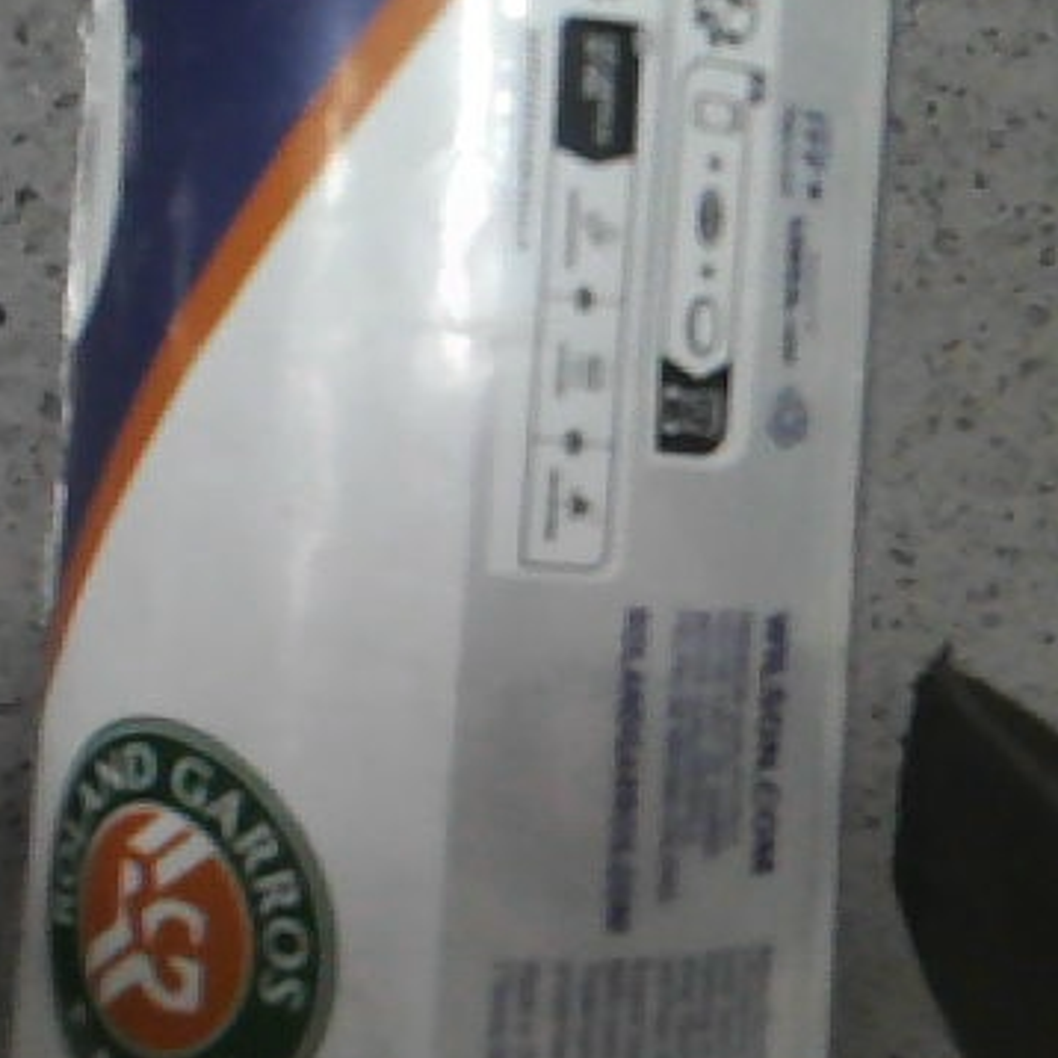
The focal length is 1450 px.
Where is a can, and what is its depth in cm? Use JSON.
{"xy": [459, 406], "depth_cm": 9.5}
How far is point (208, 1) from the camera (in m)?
0.102
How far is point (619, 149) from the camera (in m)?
0.097
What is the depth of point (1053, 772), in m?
0.095
